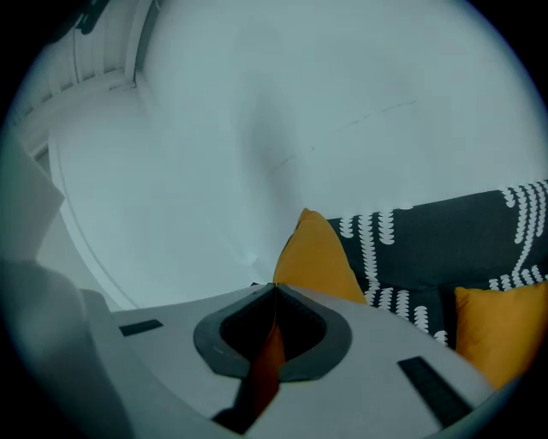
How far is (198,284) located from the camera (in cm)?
93.0

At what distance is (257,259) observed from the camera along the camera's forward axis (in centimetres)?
104.1

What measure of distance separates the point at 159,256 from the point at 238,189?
0.77 metres

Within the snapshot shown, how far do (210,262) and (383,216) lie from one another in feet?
3.91

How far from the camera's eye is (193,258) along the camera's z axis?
3.016 feet

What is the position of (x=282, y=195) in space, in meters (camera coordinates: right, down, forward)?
(0.028, -0.108, 0.569)

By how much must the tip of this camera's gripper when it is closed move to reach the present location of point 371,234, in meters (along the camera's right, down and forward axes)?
(0.322, -0.006, 0.264)

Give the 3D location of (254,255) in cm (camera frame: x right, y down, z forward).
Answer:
(-17.3, 28.4, 102.6)

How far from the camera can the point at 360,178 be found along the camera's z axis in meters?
0.36

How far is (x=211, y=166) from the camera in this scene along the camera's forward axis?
72.8cm

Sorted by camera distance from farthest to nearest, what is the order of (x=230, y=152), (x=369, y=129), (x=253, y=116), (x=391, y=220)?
(x=230, y=152), (x=253, y=116), (x=391, y=220), (x=369, y=129)

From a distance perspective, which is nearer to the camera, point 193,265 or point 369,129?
point 369,129

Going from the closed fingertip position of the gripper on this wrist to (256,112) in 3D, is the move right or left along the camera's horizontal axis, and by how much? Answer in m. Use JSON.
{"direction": "left", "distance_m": 0.067}

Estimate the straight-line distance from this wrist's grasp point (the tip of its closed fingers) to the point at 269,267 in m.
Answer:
0.97

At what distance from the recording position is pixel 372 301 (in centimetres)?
38.2

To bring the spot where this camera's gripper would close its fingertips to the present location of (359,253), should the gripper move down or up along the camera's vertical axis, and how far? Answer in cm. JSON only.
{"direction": "down", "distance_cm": 6.5}

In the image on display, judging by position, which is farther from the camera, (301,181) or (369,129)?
(301,181)

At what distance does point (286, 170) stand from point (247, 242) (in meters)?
0.66

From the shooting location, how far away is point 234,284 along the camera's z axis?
116.7 centimetres

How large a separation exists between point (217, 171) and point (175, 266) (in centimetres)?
78.2

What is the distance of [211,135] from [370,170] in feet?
2.45

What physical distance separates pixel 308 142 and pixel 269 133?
15.7 centimetres

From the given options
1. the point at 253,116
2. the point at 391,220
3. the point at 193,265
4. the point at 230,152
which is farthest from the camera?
the point at 193,265

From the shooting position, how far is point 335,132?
1.059ft

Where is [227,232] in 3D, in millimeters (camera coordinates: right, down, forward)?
(-403, 104, 1031)

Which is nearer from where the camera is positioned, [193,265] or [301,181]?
[301,181]

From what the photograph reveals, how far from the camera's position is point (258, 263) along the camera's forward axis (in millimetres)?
1070
